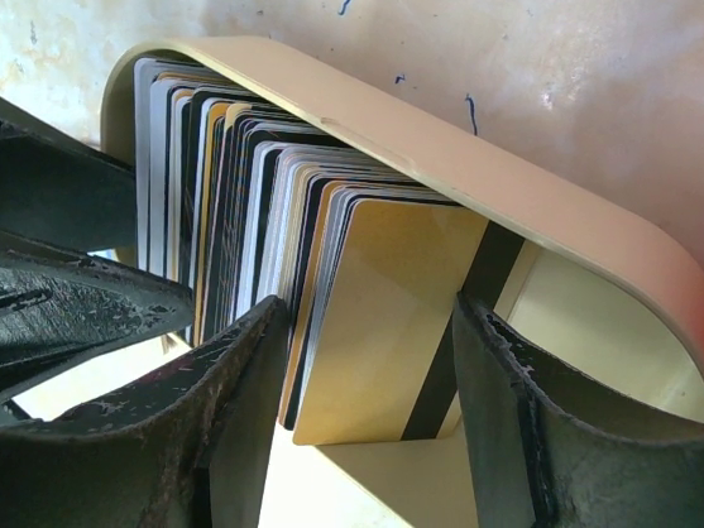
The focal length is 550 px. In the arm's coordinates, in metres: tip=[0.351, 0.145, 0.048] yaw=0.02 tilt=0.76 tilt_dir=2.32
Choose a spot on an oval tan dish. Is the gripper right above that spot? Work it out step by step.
Oval tan dish: pixel (627, 287)
Going straight down, the gripper lands at: (370, 304)
Error right in the picture: about 0.063 m
Error up in the picture: about 0.024 m
Picture right, in the arm's axes = (cos(yaw), sin(yaw)) = (cos(0.02), sin(0.02)) = (1.000, 0.020)
Picture up, in the arm's axes = (-sin(yaw), cos(yaw)) = (-0.020, 1.000)
Move = error right * picture right + error up * picture up = 0.063 * (1.000, 0.020) + 0.024 * (-0.020, 1.000) = (0.063, 0.025) m
New position = tip + move = (0.351, 0.145) + (0.063, 0.025) = (0.414, 0.170) m
Distance to move = sqrt(0.063^2 + 0.025^2) = 0.068 m
Lined up (within 0.02 m)? 0.068 >= 0.02, so no
